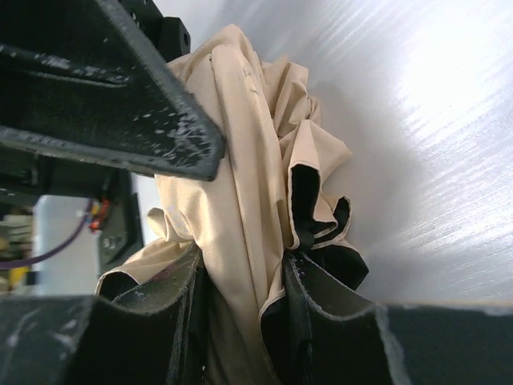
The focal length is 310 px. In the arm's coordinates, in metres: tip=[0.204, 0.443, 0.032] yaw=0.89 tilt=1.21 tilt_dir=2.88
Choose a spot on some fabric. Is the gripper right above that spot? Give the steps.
Fabric: pixel (266, 204)
Going straight down, the gripper lands at: (247, 236)
Error right in the image ≈ 0.033 m
Error up in the image ≈ 0.010 m
Image right, in the arm's axes = (cos(yaw), sin(yaw)) = (cos(0.89), sin(0.89)) = (0.629, 0.777)
Image up, in the arm's axes = (-sin(yaw), cos(yaw)) = (-0.777, 0.629)
Move = error right * image right + error up * image up = 0.033 * (0.629, 0.777) + 0.010 * (-0.777, 0.629) = (0.013, 0.032) m
Target = tip + move = (0.204, 0.443) + (0.013, 0.032) = (0.217, 0.475) m
Distance to move = sqrt(0.013^2 + 0.032^2) = 0.035 m
Lined up (within 0.02 m)? 0.035 >= 0.02, so no
